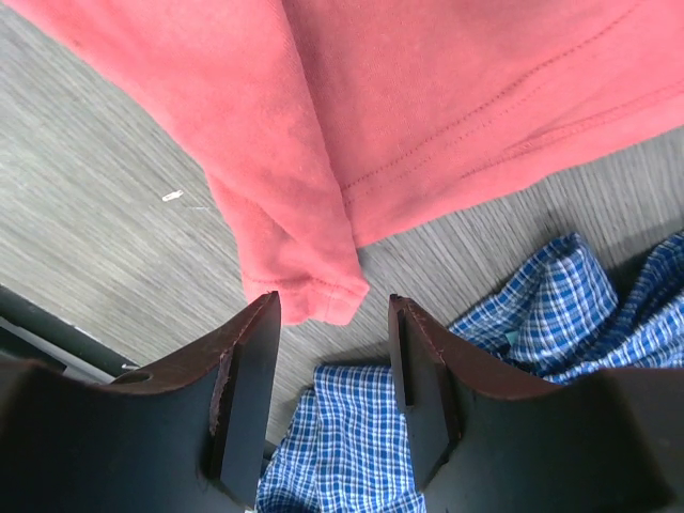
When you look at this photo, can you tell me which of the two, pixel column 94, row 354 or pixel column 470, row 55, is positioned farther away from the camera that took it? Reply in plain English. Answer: Pixel column 94, row 354 is the more distant one.
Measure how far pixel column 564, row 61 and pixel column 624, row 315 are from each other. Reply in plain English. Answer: I'd say 11.7 cm.
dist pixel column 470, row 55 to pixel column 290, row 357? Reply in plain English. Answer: 16.9 cm or so.
